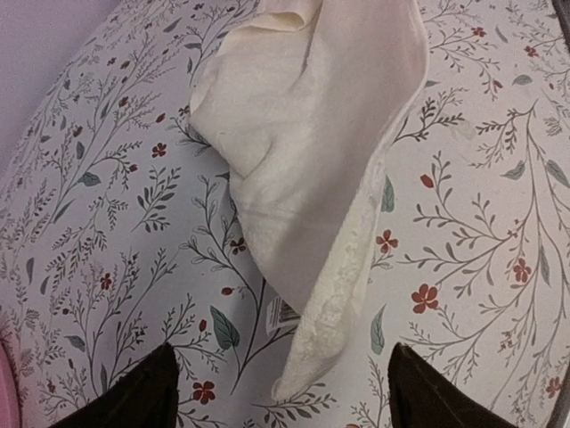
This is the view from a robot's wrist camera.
Prompt: Estimate the camera's range to the surface at (x=242, y=180). Roughly is fine.
Response: 20 cm

Prompt: Guess how far the surface at (x=440, y=332) is from the lens. Roughly is fine.
Response: 17 cm

Prompt: Report the depth value at the surface at (x=313, y=294). Roughly is fine.
Response: 10 cm

Prompt: Need depth of the surface at (x=71, y=367) from the camera. Roughly is fine.
Response: 21 cm

Prompt: Report the depth value at the surface at (x=334, y=325). Roughly is fine.
Response: 10 cm

Prompt: Report the depth value at the surface at (x=465, y=116). Roughly is fine.
Response: 21 cm

Prompt: Please report the distance between the lens and the surface at (x=413, y=212). Roughly is fine.
Response: 20 cm

Prompt: What's the straight distance from the surface at (x=440, y=332) over to the surface at (x=413, y=212)? Roughly is fine.
Response: 8 cm

